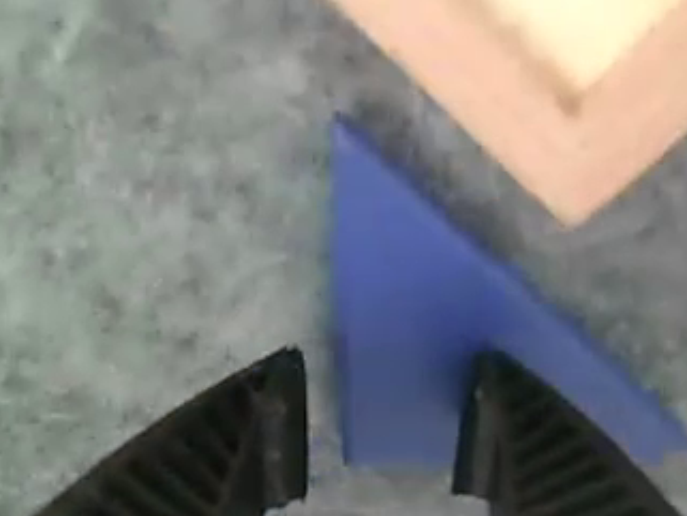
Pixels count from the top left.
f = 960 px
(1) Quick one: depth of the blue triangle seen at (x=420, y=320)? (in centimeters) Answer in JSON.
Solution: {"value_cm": 12.6}
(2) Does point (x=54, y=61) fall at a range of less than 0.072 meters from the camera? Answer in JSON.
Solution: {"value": false}
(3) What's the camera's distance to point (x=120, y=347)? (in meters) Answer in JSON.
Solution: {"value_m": 0.133}
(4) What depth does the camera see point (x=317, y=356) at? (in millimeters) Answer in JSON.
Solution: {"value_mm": 133}
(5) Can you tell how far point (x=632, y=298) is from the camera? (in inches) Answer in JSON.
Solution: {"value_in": 5.1}
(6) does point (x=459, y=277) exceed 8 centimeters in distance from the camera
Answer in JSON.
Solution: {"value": true}
